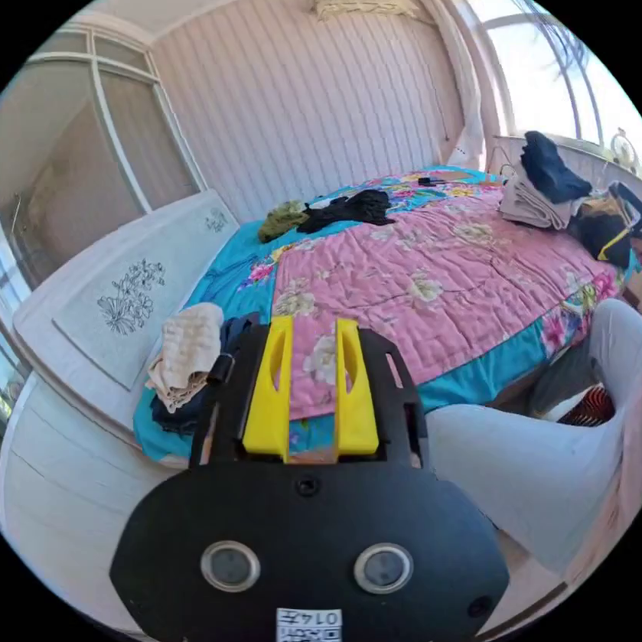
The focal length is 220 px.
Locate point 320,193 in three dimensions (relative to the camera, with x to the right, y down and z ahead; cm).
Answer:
(-0.2, -151.4, 231.6)

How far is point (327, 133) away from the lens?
1858mm

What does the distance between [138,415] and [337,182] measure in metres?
2.745

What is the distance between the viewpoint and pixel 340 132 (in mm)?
1861

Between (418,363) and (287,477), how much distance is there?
51.9cm

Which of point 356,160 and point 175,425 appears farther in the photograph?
point 356,160

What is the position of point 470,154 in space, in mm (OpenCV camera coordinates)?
(1853, -2031, 1781)

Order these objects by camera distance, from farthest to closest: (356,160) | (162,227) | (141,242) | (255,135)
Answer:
1. (356,160)
2. (255,135)
3. (162,227)
4. (141,242)

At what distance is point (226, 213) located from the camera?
2159 millimetres

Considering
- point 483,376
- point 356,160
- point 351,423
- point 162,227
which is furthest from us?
point 356,160

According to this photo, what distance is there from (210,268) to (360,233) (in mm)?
1129

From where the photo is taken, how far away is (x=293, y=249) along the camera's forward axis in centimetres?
125.0

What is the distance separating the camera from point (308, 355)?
60.4 centimetres

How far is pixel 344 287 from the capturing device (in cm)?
81.0

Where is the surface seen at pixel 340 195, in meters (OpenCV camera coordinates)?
(0.211, -1.289, 1.997)

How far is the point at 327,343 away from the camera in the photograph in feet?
1.998

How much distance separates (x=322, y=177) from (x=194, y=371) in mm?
2513

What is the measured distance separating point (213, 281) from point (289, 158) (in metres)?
1.743

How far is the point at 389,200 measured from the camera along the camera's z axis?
1463 mm

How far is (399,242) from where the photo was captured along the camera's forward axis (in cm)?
93.4

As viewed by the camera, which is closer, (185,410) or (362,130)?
(185,410)

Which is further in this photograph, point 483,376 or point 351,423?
point 483,376

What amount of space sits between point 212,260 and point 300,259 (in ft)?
3.011
